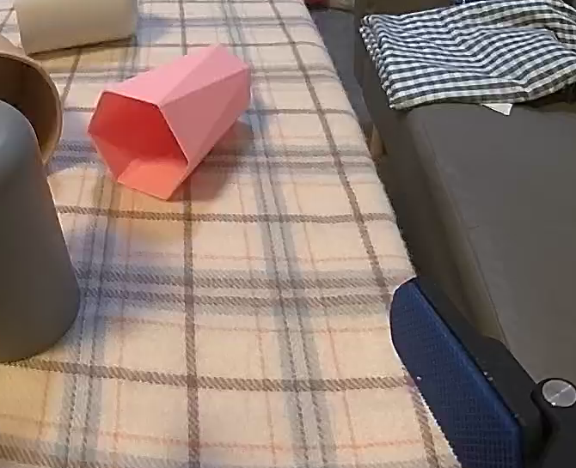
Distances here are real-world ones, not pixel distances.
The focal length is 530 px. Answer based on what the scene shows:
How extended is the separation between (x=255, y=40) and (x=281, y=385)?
0.32 meters

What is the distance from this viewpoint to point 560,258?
1.865 feet

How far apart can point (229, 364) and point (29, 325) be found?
8.6cm

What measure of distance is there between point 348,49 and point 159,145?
137.3 centimetres

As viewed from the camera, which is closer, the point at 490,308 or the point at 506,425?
the point at 506,425

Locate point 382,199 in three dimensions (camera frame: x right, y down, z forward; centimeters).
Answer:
(5.6, -1.9, 31.1)

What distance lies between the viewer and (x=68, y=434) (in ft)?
0.63

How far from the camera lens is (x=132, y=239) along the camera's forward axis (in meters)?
0.27

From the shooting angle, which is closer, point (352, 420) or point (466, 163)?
point (352, 420)

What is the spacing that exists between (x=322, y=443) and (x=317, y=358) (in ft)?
0.14

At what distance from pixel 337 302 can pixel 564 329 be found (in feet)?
1.23

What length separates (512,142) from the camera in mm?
713

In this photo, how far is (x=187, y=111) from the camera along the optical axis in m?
0.27

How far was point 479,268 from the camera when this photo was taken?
1.865 ft

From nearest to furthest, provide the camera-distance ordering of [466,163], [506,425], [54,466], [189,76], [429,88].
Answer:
1. [506,425]
2. [54,466]
3. [189,76]
4. [466,163]
5. [429,88]

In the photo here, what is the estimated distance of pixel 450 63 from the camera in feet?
2.73

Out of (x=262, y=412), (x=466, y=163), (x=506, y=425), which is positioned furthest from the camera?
(x=466, y=163)

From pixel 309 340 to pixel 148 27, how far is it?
34.6 cm

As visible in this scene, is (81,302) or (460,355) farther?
(81,302)

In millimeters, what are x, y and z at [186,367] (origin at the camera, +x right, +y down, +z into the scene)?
(-41, 59, 223)

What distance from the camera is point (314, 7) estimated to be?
1.76m

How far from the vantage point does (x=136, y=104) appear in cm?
26.4

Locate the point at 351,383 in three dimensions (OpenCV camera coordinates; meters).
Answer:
(0.029, 0.065, 0.225)
